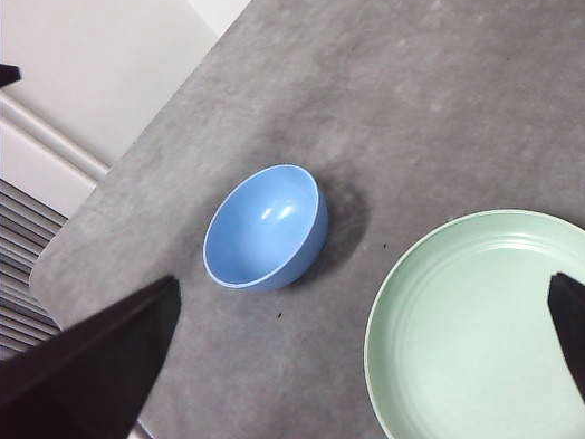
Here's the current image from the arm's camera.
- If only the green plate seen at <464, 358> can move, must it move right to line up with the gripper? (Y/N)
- N
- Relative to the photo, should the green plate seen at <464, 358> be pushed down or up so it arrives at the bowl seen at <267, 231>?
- up
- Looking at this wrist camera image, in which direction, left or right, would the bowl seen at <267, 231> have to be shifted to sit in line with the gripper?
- right
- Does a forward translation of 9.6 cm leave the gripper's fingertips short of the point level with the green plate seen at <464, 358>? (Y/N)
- Y
